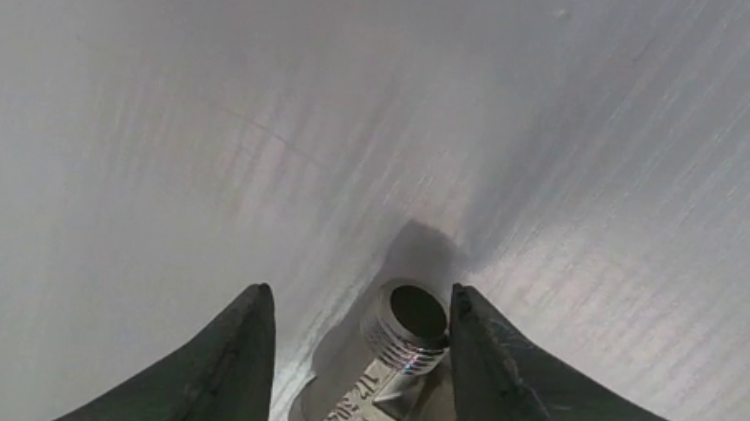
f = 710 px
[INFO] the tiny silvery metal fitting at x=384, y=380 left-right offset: 0.5 cm to the right.
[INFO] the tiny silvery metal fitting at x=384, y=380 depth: 15.5 cm.
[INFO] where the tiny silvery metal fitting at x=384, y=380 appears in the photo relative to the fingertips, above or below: Below.
